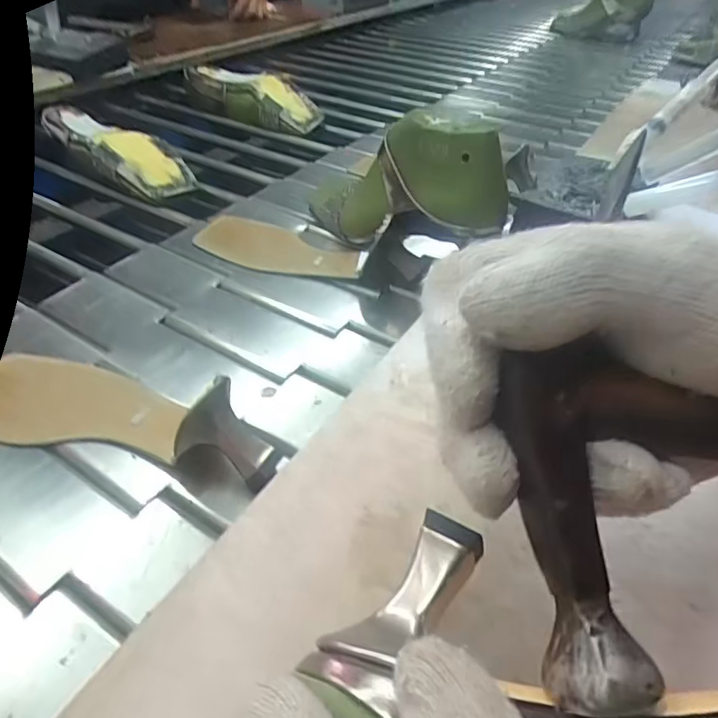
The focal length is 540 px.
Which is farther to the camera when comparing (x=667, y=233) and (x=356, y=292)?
(x=356, y=292)

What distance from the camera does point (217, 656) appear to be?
198 millimetres

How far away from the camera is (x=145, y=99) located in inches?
35.12

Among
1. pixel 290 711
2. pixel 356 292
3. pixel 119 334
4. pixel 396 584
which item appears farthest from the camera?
pixel 356 292

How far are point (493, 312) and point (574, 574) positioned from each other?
0.236 ft

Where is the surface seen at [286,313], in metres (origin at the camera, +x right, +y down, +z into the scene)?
(-0.060, -0.038, 0.447)

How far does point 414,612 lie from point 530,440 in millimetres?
70

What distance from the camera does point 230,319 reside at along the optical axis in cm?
43.5

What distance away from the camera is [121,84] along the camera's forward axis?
89.4 cm

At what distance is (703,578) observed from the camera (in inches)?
8.89

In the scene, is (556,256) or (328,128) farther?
(328,128)

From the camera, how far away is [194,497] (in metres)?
0.31

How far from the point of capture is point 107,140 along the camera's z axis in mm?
585

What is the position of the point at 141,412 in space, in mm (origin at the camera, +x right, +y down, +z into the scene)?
(-139, 34, 346)

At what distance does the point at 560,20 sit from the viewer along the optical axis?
1339 millimetres

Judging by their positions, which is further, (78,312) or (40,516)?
(78,312)

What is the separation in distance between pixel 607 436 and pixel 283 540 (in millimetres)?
140

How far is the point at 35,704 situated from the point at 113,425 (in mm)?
155

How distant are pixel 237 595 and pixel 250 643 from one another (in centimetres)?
1.9

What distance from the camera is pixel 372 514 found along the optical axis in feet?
0.80

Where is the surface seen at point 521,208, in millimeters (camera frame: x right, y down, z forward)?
(127, -117, 421)

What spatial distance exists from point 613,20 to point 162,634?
1.62 metres

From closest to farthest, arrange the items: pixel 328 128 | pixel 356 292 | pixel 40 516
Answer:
1. pixel 40 516
2. pixel 356 292
3. pixel 328 128
